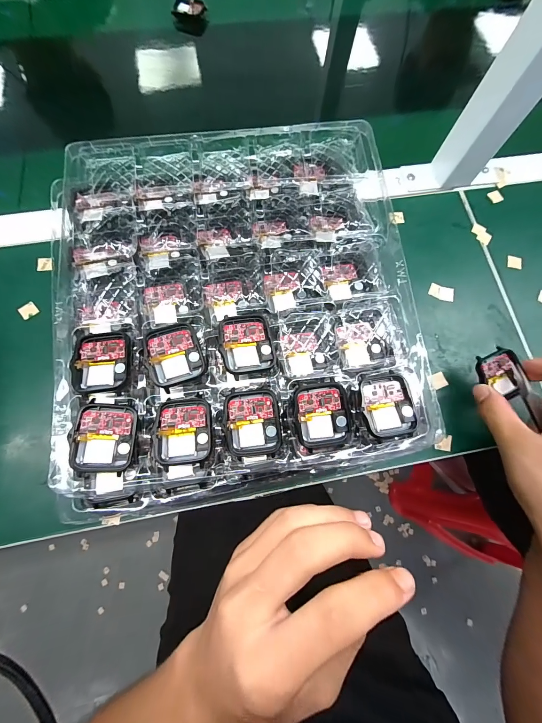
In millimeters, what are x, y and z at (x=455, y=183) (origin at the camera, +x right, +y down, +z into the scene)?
(224, -215, 359)

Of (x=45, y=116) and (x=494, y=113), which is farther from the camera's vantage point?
(x=45, y=116)

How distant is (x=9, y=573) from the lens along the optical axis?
2.637 ft

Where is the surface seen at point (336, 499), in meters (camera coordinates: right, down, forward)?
(0.211, 0.445, 0.931)

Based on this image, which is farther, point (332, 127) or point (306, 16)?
point (306, 16)

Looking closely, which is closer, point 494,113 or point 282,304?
point 282,304

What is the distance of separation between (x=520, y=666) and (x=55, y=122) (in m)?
1.323

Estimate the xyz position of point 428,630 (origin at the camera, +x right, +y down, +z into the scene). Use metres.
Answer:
(0.459, 0.789, 0.846)

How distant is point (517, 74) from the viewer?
0.257m

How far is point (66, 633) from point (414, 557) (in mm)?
1031

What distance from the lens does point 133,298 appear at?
224 millimetres

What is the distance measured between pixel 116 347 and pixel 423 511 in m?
0.960

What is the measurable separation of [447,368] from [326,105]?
26.26 inches

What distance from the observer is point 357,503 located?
0.926 m

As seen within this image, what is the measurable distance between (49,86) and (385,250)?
0.999 metres

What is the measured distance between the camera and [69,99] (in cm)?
74.2

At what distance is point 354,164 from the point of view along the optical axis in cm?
26.6

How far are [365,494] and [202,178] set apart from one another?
0.979 meters

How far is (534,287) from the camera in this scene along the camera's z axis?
33.7cm

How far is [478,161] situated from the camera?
33.5 centimetres

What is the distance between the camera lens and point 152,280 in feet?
0.744

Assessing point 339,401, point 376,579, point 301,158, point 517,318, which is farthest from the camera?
point 517,318

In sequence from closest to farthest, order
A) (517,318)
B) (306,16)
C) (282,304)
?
(282,304), (517,318), (306,16)
